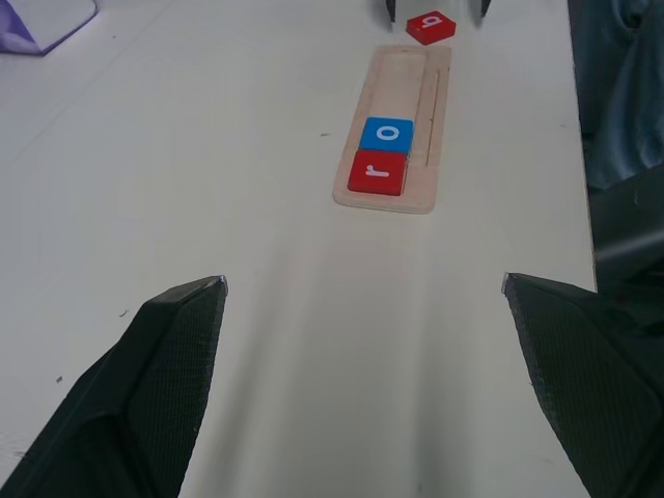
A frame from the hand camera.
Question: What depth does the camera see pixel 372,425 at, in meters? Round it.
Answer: Close to 0.18 meters.

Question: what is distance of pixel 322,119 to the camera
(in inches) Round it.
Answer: I'd say 12 inches.

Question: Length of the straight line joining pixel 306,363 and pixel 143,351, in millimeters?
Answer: Best guess: 143 millimeters.

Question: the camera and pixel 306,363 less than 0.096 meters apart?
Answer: no

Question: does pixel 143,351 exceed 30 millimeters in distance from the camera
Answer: yes

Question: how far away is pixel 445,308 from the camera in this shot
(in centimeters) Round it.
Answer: 21 centimeters, roughly.

